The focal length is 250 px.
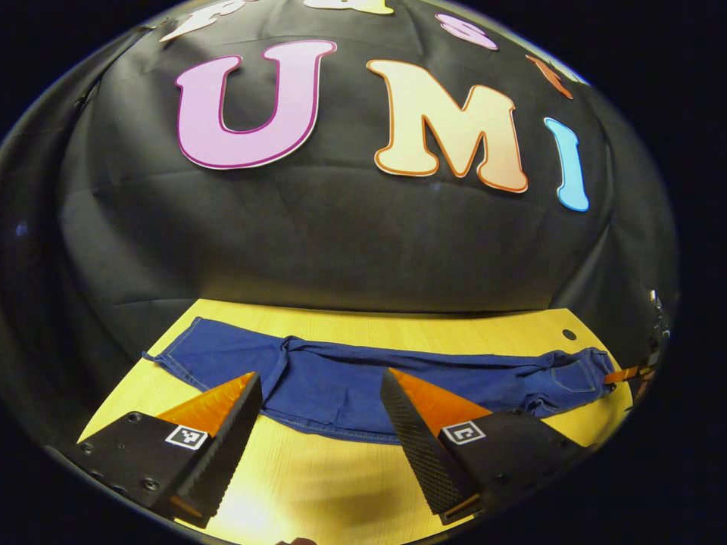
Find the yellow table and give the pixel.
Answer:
[319, 484]

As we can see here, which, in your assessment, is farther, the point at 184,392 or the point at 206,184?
the point at 206,184

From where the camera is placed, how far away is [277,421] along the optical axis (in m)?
0.248

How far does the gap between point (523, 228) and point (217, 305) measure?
0.717 metres

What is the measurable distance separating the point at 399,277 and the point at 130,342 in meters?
0.807

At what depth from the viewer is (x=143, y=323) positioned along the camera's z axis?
453 millimetres

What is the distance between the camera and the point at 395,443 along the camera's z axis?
0.764 ft

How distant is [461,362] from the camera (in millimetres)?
369

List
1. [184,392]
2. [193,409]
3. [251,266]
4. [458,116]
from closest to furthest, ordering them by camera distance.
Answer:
[193,409] → [184,392] → [458,116] → [251,266]

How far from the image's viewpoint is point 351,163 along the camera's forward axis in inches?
13.99

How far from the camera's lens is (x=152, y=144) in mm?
275

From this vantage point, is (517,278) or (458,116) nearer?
(458,116)

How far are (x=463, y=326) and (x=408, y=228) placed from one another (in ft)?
0.929

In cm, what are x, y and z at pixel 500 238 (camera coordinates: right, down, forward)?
(28.7, -8.0, 44.3)

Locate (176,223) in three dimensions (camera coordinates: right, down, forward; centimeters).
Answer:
(-37.1, -11.8, 37.4)

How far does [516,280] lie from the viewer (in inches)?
19.71

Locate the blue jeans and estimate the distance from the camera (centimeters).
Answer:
(349, 378), 33.7 centimeters

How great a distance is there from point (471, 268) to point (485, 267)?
37mm

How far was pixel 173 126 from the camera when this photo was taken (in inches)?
10.49
